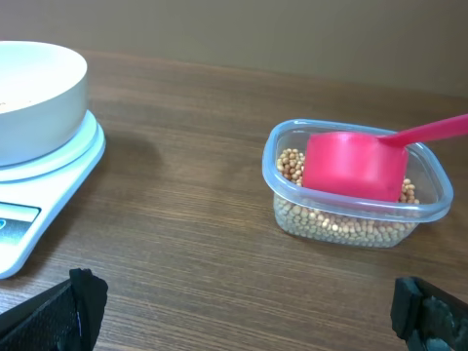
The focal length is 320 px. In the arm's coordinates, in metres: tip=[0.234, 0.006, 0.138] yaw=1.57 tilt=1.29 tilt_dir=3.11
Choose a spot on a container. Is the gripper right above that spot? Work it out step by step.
Container: pixel (370, 223)
Spot straight below the gripper: below the picture
Gap right in the picture ≈ 0.111 m
Gap up in the picture ≈ 0.125 m
Picture right, in the arm's axes = (cos(yaw), sin(yaw)) = (cos(1.57), sin(1.57)) = (0.001, 1.000)
Picture up, in the arm's axes = (-sin(yaw), cos(yaw)) = (-1.000, 0.001)
Move = gap right × picture right + gap up × picture up = 0.111 × (0.001, 1.000) + 0.125 × (-1.000, 0.001) = (-0.125, 0.111) m
Target = tip + move = (0.234, 0.006) + (-0.125, 0.111) = (0.109, 0.117) m
Length of the move = √((-0.125)² + 0.111²) = 0.167 m
Lined up (within 0.02 m)? 0.167 ≥ 0.02, so no
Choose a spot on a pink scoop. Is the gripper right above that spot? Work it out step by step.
Pink scoop: pixel (355, 161)
Spot straight below the gripper: below the picture
Gap right in the picture ≈ 0.087 m
Gap up in the picture ≈ 0.144 m
Picture right, in the arm's axes = (cos(yaw), sin(yaw)) = (cos(1.57), sin(1.57)) = (0.001, 1.000)
Picture up, in the arm's axes = (-sin(yaw), cos(yaw)) = (-1.000, 0.001)
Move = gap right × picture right + gap up × picture up = 0.087 × (0.001, 1.000) + 0.144 × (-1.000, 0.001) = (-0.144, 0.087) m
Target = tip + move = (0.234, 0.006) + (-0.144, 0.087) = (0.090, 0.093) m
Length of the move = √((-0.144)² + 0.087²) = 0.168 m
Lined up (within 0.02 m)? 0.168 ≥ 0.02, so no
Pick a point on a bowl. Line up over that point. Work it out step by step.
Bowl: pixel (13, 82)
Spot straight below the gripper: below the picture
Gap right in the picture ≈ -0.260 m
Gap up in the picture ≈ 0.285 m
Picture right, in the arm's axes = (cos(yaw), sin(yaw)) = (cos(1.57), sin(1.57)) = (0.001, 1.000)
Picture up, in the arm's axes = (-sin(yaw), cos(yaw)) = (-1.000, 0.001)
Move = gap right × picture right + gap up × picture up = -0.260 × (0.001, 1.000) + 0.285 × (-1.000, 0.001) = (-0.285, -0.260) m
Target = tip + move = (0.234, 0.006) + (-0.285, -0.260) = (-0.051, -0.254) m
Length of the move = √((-0.285)² + (-0.260)²) = 0.386 m
Lined up already (within 0.02 m)? 0.386 ≥ 0.02, so no
